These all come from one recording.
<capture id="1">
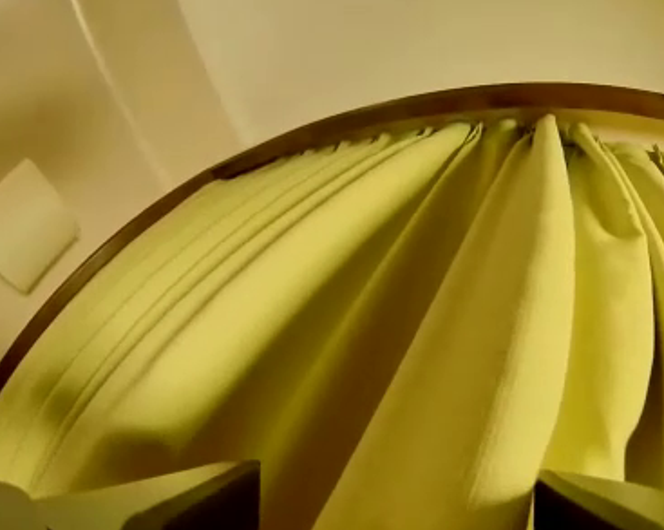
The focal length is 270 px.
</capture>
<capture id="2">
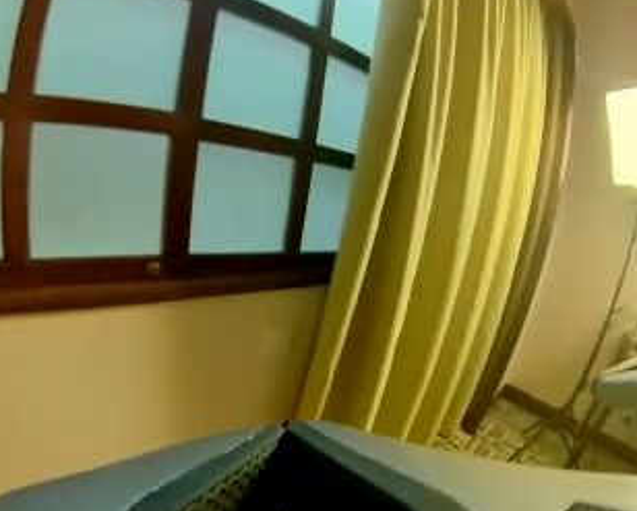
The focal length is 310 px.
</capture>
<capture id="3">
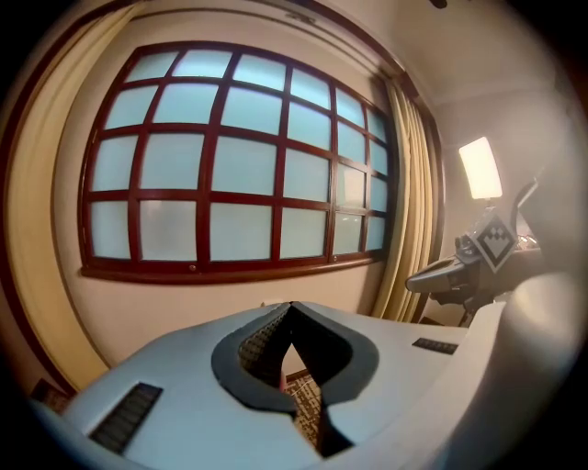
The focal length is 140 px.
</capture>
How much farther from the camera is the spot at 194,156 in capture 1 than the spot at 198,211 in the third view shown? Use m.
1.38 meters

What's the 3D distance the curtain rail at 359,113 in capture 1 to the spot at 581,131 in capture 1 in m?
0.69 meters

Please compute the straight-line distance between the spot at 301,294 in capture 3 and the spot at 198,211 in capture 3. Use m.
0.56 meters

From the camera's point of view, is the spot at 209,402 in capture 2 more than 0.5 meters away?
yes

